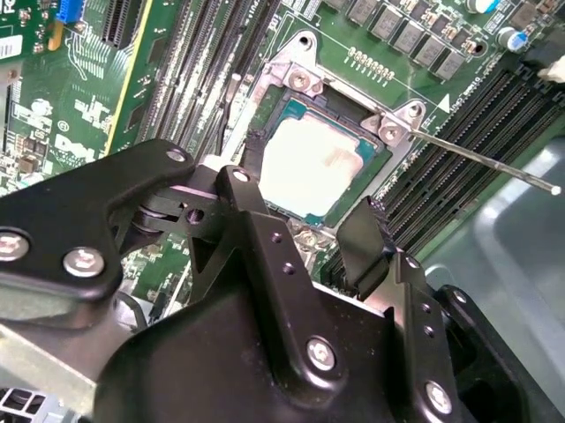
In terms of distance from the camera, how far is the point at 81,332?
0.198 feet

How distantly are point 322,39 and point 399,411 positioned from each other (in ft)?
0.424

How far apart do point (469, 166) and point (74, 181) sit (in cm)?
16.1

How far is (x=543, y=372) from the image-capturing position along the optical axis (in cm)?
12.3

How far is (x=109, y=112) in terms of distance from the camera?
0.161m

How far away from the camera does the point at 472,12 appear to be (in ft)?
0.428

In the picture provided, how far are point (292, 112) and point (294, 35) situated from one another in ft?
0.099

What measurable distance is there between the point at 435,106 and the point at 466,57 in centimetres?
2.1

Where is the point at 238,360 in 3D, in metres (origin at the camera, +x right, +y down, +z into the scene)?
(-0.007, 0.026, 0.061)

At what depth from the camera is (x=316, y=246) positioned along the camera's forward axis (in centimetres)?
19.5

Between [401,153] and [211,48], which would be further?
[401,153]

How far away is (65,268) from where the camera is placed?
5.9 cm

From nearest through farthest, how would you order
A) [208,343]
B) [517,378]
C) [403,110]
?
1. [208,343]
2. [517,378]
3. [403,110]

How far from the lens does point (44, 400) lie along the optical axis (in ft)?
0.723

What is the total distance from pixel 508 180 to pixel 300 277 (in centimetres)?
14.5

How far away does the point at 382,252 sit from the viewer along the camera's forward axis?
0.380 feet

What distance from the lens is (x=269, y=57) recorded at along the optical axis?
143 millimetres

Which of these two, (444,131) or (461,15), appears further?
(444,131)

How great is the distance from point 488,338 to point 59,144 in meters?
0.197

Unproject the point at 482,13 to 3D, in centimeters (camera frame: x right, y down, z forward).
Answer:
(7.6, -7.4, 13.1)

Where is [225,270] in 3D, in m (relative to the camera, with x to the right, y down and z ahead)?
(-0.014, 0.015, 0.088)

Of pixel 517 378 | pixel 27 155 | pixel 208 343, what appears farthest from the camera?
pixel 27 155

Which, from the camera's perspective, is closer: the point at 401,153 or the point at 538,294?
the point at 538,294
